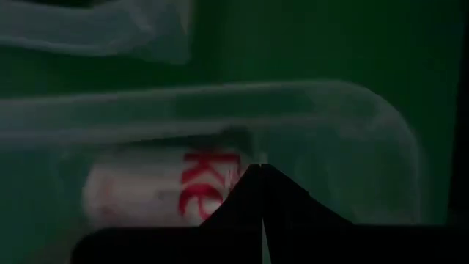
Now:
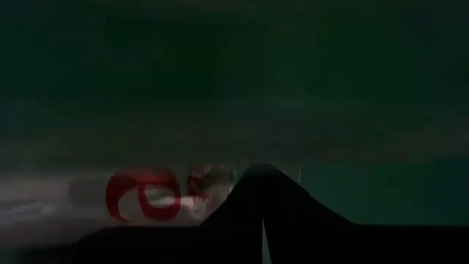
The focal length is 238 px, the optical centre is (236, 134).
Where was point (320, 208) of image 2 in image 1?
on the gripper
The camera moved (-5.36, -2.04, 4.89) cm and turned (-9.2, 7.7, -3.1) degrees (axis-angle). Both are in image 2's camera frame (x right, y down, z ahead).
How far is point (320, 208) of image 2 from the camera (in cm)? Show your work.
In image 1: it moves with the camera, so can't triangulate
Estimated depth ~ 6.4 cm
